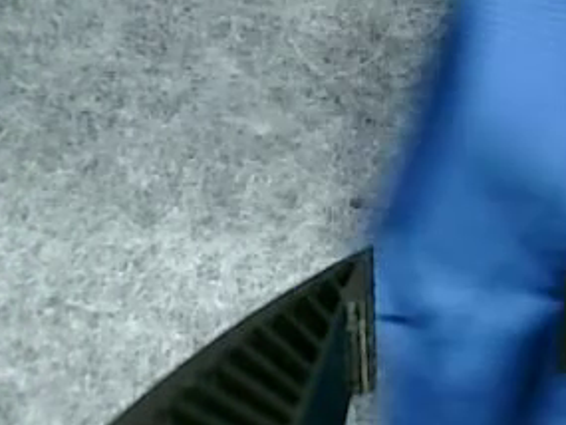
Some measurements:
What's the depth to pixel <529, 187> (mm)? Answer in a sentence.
It's 125 mm away.

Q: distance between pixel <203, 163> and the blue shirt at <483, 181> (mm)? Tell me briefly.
43 mm or so.

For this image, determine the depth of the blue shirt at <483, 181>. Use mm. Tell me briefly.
Roughly 127 mm.

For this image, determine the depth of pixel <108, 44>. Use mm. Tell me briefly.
Looks like 139 mm.

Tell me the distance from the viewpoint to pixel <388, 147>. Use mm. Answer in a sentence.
That's 138 mm.

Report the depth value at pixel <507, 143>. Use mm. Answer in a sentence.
Its depth is about 125 mm.

